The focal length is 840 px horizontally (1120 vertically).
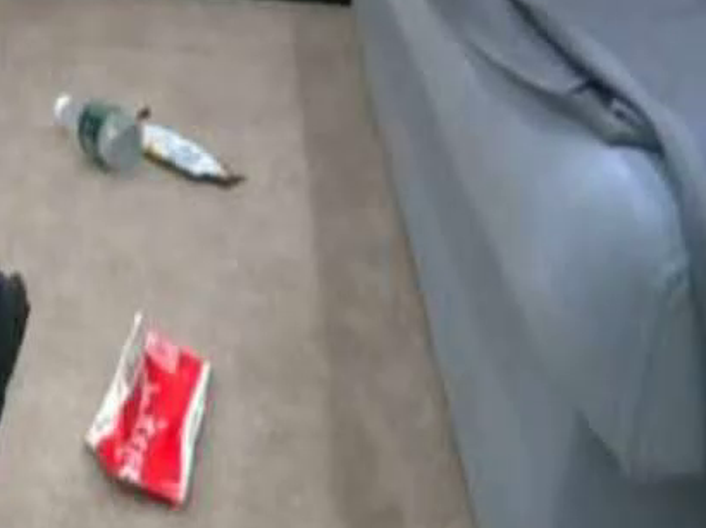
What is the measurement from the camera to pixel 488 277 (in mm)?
681

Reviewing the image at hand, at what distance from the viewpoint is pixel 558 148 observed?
0.50 m

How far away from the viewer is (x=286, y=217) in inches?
43.52

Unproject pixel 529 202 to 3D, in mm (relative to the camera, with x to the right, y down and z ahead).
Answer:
(109, -28, 529)

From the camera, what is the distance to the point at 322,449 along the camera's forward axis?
0.77 m

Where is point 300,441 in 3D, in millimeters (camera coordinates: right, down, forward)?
(-48, 123, 769)

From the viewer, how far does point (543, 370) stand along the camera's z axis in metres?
0.54

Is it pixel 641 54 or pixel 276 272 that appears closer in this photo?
pixel 641 54

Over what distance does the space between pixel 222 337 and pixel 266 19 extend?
1.00m

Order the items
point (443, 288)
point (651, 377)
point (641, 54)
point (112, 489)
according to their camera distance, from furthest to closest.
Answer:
1. point (443, 288)
2. point (112, 489)
3. point (641, 54)
4. point (651, 377)

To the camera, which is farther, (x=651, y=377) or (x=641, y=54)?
(x=641, y=54)

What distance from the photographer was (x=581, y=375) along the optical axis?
0.48 metres

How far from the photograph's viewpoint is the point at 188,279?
955 millimetres

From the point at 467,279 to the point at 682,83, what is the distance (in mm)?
266

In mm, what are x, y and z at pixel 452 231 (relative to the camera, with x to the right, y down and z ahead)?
(93, -22, 802)

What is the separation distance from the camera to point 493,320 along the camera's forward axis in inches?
26.17

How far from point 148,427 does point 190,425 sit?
37 millimetres

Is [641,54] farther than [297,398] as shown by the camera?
No

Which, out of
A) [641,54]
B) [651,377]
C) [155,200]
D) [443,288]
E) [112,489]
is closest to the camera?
[651,377]

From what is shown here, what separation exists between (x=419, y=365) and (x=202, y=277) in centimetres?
26.6

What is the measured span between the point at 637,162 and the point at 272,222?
687 mm

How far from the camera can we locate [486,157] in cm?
61.2

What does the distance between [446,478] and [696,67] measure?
34.5cm
